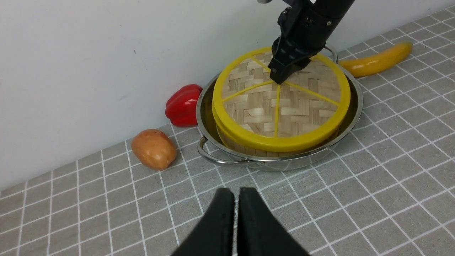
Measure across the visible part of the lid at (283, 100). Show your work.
Physical size ≈ 21.4 cm
Edge pixels: (213, 92), (347, 109)
Size in pixels = √((347 − 213)² + (109 − 92)²) = 135 px
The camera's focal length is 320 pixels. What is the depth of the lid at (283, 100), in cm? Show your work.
Depth = focal length × physical size / size in pixels = 320 × 21.4 / 135 = 50.7 cm
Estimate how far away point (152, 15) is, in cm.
50.6
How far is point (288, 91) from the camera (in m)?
0.500
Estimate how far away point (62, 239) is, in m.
0.493
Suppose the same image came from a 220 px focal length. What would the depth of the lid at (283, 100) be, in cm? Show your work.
Depth = focal length × physical size / size in pixels = 220 × 21.4 / 135 = 34.9 cm
